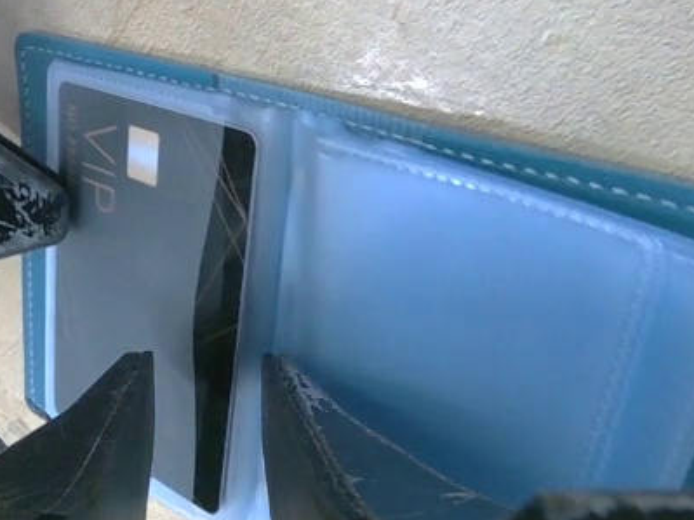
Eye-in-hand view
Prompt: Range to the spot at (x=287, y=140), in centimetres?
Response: 13.6 centimetres.

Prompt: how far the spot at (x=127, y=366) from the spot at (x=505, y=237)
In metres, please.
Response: 0.065 metres.

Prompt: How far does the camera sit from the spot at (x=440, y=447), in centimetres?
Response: 13.9 centimetres.

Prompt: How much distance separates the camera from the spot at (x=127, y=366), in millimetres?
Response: 125 millimetres.

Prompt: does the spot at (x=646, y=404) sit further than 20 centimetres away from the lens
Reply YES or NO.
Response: NO.

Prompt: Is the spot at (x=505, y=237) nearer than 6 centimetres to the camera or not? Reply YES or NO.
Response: NO.

